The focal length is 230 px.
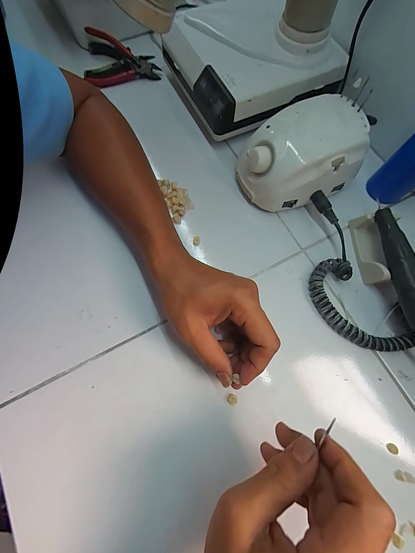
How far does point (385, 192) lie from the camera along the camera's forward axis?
30.5cm

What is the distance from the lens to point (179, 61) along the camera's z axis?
1.000ft

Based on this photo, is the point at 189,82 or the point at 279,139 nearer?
the point at 279,139

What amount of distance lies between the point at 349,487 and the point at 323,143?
30.1cm

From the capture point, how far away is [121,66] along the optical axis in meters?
0.359

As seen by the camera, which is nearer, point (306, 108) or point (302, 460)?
point (302, 460)

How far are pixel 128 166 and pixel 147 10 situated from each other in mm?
126

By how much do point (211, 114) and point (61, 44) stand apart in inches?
12.91

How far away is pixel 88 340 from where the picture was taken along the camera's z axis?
0.265 metres

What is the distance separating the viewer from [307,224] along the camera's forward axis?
0.312 metres

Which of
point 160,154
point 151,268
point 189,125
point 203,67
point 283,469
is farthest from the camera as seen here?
point 160,154

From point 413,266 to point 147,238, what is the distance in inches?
11.14

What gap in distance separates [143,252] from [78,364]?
0.144 metres

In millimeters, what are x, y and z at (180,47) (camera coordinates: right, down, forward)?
(-36, -302, 300)

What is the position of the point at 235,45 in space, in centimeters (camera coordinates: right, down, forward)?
(3.6, -29.2, 28.7)

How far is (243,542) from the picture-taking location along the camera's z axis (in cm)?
13.5

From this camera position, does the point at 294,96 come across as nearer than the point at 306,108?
No

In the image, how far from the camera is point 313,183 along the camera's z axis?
273 mm

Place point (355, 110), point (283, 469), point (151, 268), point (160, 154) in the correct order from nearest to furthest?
point (283, 469) < point (151, 268) < point (355, 110) < point (160, 154)

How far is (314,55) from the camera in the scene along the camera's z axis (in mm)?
285

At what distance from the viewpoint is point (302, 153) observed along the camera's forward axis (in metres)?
0.259

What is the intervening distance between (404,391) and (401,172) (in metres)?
0.257

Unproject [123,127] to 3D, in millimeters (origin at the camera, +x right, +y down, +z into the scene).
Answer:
(-98, -173, 264)
